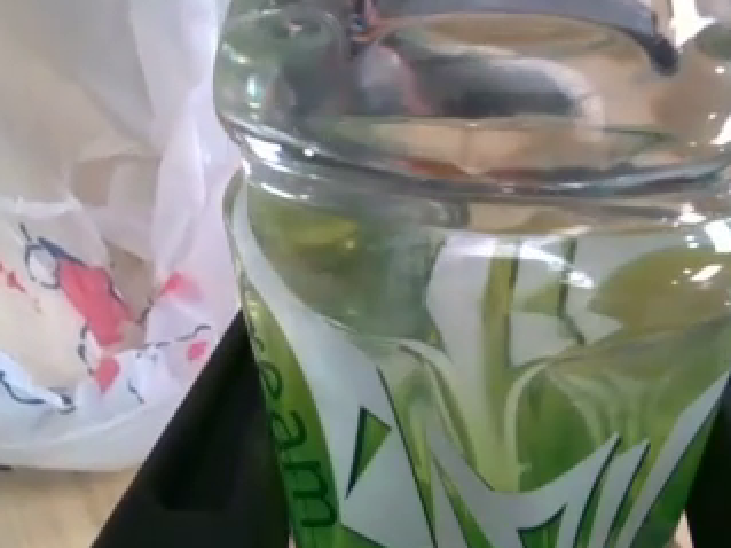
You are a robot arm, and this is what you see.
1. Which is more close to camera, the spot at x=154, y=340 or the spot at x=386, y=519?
the spot at x=386, y=519
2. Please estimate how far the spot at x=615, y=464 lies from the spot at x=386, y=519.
approximately 2.6cm
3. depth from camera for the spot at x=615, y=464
approximately 7.9cm
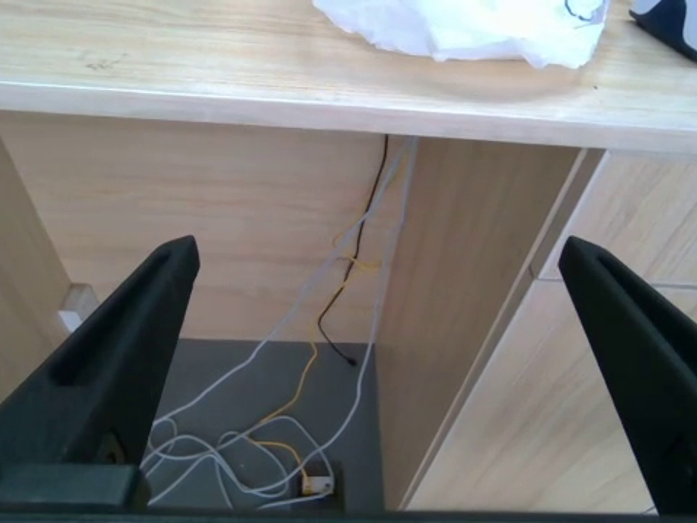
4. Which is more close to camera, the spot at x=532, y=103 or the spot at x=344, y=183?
the spot at x=532, y=103
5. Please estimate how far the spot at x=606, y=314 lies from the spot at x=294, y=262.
approximately 97.8cm
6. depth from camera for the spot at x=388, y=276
approximately 108.4cm
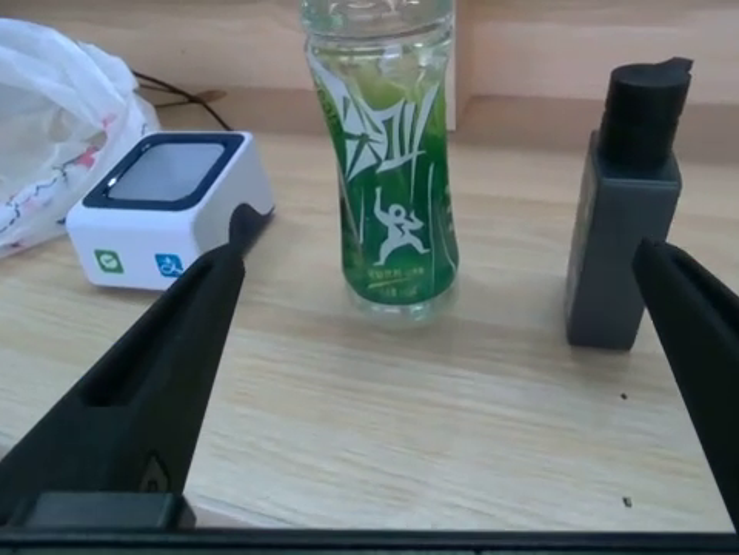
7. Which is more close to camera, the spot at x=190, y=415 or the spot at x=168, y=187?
the spot at x=190, y=415
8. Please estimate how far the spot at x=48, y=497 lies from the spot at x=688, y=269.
approximately 11.9cm
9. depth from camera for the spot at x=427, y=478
approximately 23.6cm
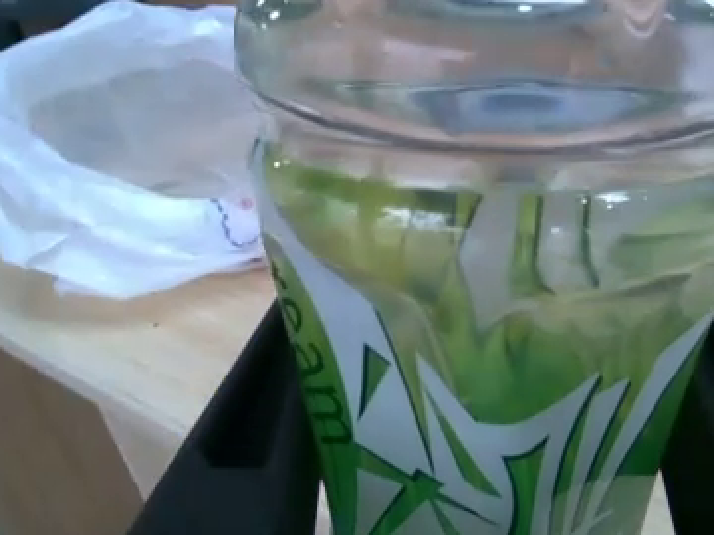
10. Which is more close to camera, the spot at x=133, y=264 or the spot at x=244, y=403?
the spot at x=244, y=403
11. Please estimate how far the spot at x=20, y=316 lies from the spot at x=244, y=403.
approximately 43.6cm
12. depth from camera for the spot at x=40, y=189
approximately 48.0cm
